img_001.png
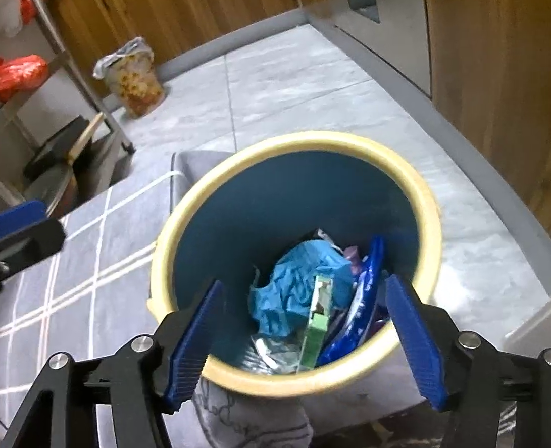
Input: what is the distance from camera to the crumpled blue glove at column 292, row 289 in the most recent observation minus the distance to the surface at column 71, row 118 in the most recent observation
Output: Close to -0.806 m.
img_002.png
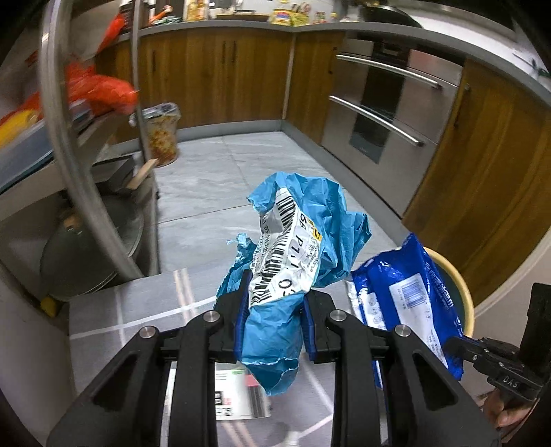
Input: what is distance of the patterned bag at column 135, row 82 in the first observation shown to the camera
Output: Roughly 1.097 m.
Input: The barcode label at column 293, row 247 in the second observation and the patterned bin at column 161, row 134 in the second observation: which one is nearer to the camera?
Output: Looks like the barcode label.
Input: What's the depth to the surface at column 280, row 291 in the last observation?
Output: Depth: 0.083 m.
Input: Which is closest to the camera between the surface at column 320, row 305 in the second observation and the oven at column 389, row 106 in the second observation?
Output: That's the surface at column 320, row 305 in the second observation.
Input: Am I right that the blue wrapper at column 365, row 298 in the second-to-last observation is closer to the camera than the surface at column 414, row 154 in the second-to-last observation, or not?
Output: yes
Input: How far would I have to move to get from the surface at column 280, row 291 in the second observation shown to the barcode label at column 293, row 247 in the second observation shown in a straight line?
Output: ~0.022 m
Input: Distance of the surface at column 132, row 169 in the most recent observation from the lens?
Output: Depth: 0.567 m.
